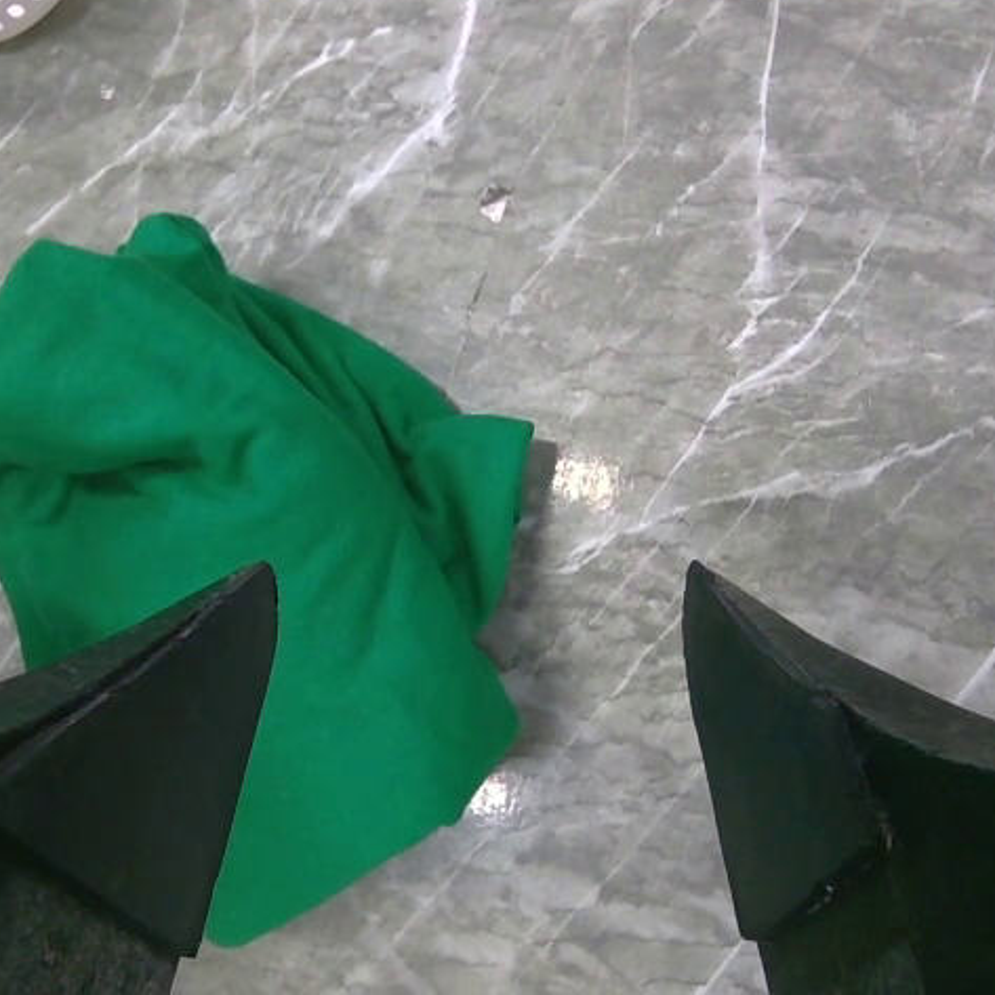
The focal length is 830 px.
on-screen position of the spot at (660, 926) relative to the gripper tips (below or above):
Below.
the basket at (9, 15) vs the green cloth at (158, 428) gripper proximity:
The green cloth.
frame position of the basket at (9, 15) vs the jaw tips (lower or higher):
Higher.
